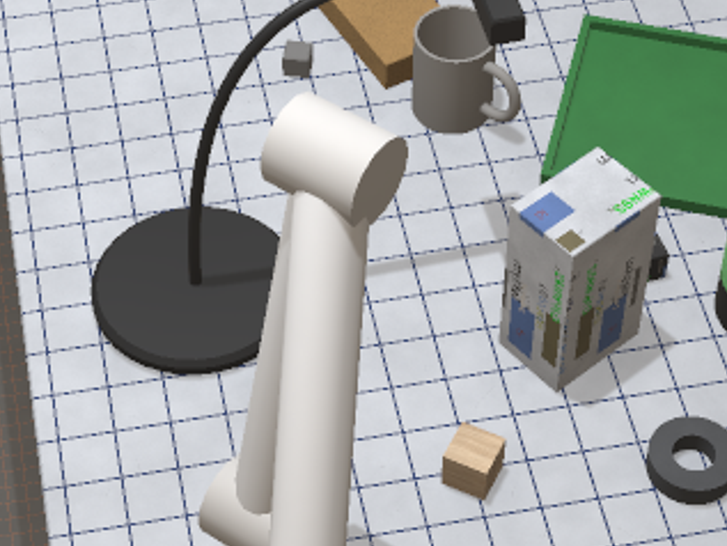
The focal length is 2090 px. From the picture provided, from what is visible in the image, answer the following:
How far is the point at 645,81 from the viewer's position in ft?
5.964

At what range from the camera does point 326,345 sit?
1231mm

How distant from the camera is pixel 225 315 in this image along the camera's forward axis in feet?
5.353

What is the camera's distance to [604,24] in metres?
1.851

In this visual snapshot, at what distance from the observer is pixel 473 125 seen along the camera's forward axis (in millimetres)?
1779

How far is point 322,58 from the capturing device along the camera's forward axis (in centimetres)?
184.0

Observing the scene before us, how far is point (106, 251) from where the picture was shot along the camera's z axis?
1.676 metres
